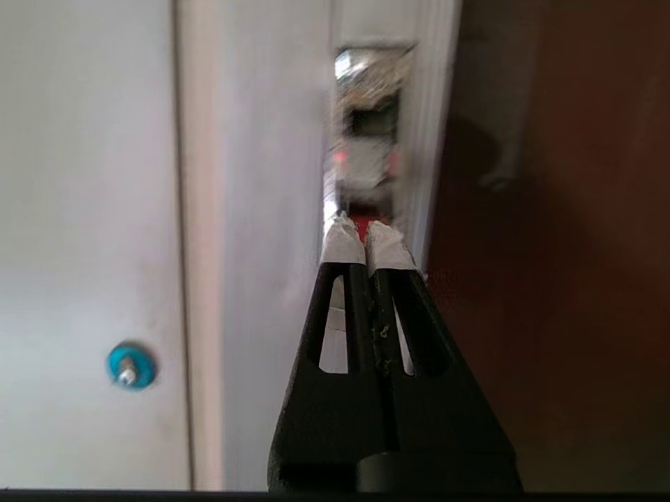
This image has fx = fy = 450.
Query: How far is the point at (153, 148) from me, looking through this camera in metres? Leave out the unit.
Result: 0.375
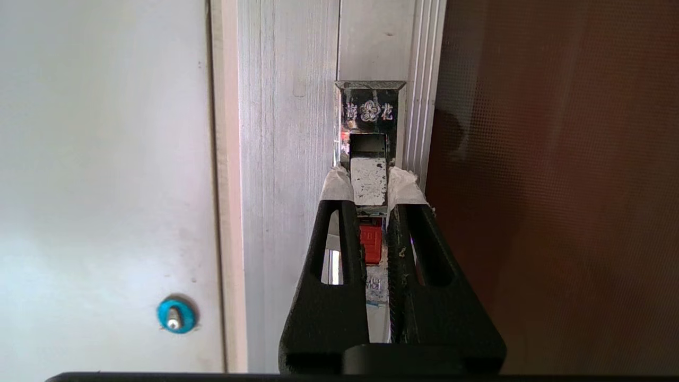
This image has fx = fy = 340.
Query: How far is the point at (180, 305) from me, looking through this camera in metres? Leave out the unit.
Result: 0.409
